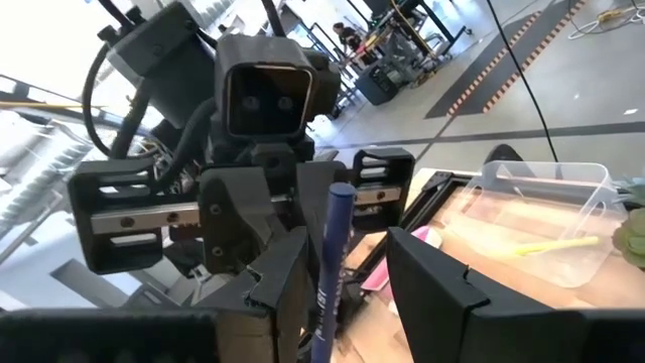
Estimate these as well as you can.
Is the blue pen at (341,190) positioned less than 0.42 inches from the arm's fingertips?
No
